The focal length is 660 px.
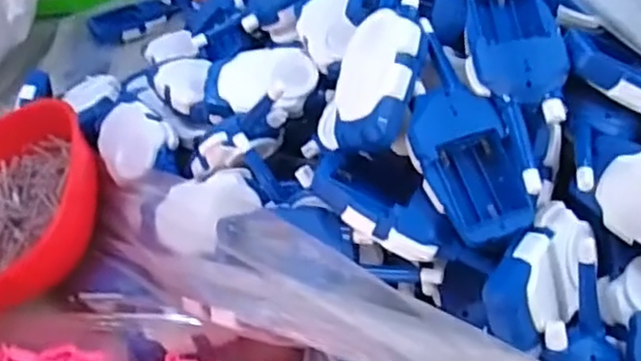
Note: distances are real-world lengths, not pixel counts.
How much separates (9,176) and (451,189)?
45.5 cm

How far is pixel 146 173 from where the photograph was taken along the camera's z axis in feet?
1.96

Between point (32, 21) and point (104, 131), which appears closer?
point (104, 131)

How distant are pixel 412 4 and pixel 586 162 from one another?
0.558 ft

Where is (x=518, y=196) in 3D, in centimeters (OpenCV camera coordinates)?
(13.0, 1.1, 42.9)

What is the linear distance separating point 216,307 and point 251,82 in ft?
0.65

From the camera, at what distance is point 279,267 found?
47.4 centimetres

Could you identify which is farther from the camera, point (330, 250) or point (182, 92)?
point (182, 92)

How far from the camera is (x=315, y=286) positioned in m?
0.46

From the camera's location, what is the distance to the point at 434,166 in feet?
1.42

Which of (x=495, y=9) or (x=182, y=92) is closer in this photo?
(x=495, y=9)

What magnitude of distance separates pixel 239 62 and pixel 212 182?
11.4cm

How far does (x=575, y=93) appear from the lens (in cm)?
45.7

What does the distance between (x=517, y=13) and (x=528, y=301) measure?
0.697 ft

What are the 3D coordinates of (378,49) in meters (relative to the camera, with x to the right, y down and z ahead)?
(0.041, -0.093, 0.460)

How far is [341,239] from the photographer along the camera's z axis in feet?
1.53

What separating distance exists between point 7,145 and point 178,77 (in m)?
0.20

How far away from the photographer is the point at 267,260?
1.577 feet

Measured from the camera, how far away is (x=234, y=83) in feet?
1.92

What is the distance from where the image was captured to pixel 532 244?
1.339 ft

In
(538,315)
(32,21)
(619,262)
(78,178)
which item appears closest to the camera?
(538,315)

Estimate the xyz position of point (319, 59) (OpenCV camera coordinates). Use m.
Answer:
(0.000, -0.102, 0.556)

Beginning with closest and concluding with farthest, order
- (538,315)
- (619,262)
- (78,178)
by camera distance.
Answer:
(538,315) → (619,262) → (78,178)
